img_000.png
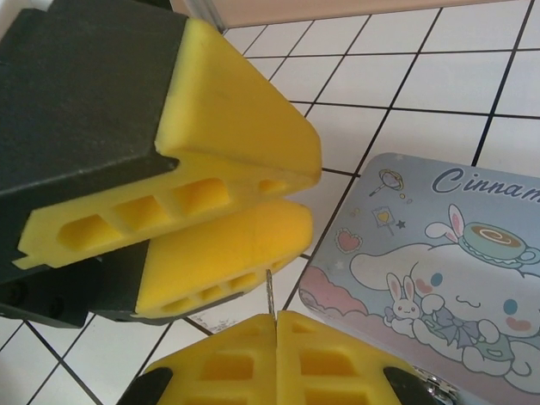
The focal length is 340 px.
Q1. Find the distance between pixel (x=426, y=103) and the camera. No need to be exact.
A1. I'd say 37 centimeters.

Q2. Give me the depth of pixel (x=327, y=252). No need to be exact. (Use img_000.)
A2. Somewhere near 22 centimeters.

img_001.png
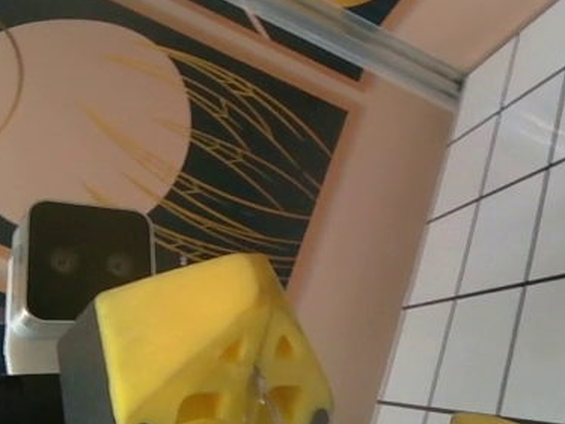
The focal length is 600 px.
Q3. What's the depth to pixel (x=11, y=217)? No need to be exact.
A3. About 63 centimeters from the camera.

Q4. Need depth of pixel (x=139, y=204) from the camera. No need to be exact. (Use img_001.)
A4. It's about 67 centimeters away.

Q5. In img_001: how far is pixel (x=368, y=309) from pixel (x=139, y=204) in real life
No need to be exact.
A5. About 28 centimeters, straight-line.

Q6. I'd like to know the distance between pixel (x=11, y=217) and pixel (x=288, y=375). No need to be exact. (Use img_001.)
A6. About 57 centimeters apart.

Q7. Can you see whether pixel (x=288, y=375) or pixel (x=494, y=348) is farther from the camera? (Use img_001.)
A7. Pixel (x=494, y=348) is farther.

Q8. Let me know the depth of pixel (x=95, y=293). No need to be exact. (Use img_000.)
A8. I'd say 11 centimeters.

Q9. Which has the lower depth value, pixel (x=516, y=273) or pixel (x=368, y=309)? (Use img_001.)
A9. Pixel (x=516, y=273) is in front.

